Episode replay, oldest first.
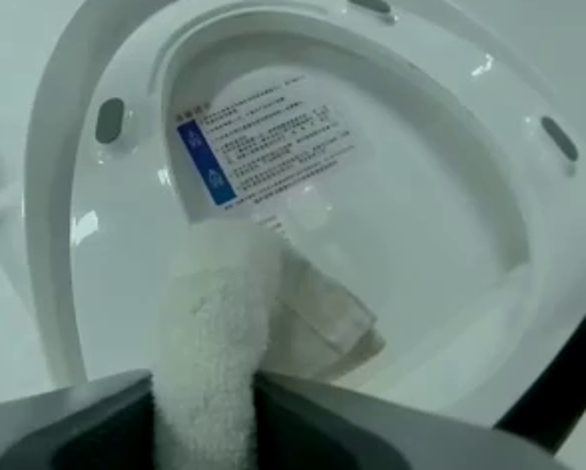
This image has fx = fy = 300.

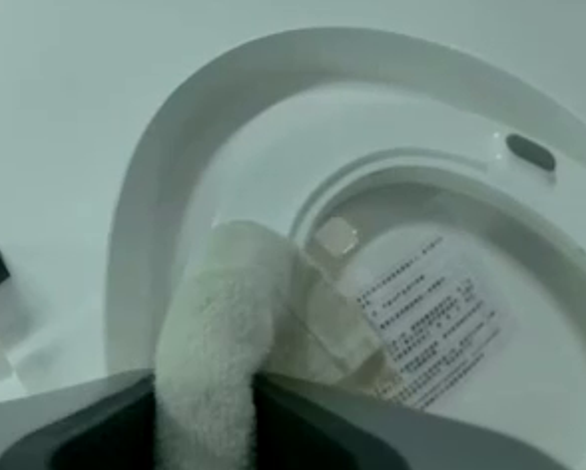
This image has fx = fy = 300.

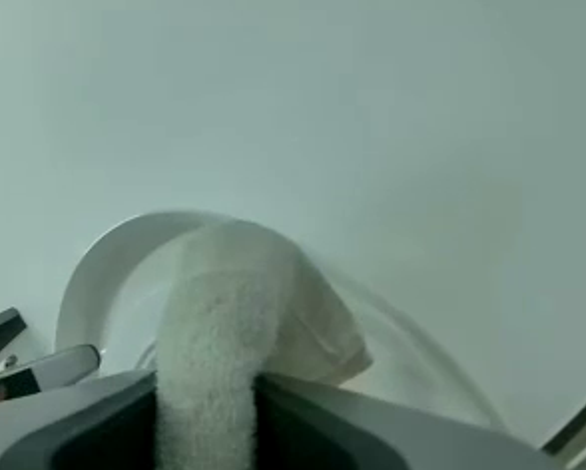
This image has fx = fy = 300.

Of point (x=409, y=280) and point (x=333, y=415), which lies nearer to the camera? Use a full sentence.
Looking at point (x=409, y=280) and point (x=333, y=415), the camera sits closer to point (x=333, y=415).
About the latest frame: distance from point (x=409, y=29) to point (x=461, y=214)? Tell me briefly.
The 3D distance between point (x=409, y=29) and point (x=461, y=214) comes to 28.1 cm.
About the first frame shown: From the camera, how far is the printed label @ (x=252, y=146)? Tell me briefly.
The depth of the printed label @ (x=252, y=146) is 24.0 cm.
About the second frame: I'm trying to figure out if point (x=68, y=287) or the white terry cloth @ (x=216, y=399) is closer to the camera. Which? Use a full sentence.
Measured from the camera, the closer of point (x=68, y=287) and the white terry cloth @ (x=216, y=399) is the white terry cloth @ (x=216, y=399).
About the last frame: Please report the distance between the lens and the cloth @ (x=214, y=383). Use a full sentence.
The camera sees the cloth @ (x=214, y=383) at a depth of 7.9 cm.
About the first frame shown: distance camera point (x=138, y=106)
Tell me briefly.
The camera sees point (x=138, y=106) at a depth of 17.3 cm.
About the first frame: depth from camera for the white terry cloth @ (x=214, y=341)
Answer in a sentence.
The distance from the camera to the white terry cloth @ (x=214, y=341) comes out to 9.0 cm.
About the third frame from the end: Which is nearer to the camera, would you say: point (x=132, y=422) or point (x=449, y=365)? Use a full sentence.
Between point (x=132, y=422) and point (x=449, y=365), the one more in the foreground is point (x=132, y=422).
